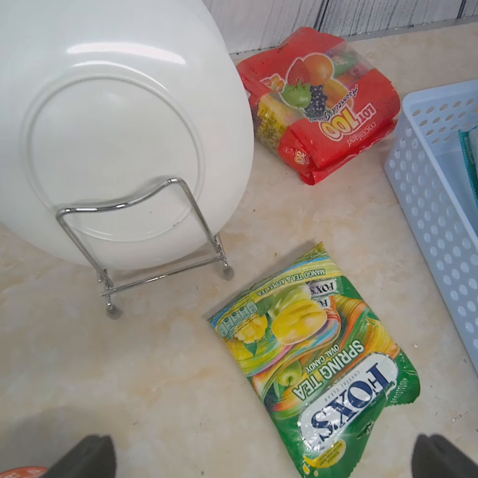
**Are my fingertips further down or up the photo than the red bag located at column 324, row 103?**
Down

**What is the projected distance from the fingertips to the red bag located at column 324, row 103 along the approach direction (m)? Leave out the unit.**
0.317

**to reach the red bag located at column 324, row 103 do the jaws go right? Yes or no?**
Yes

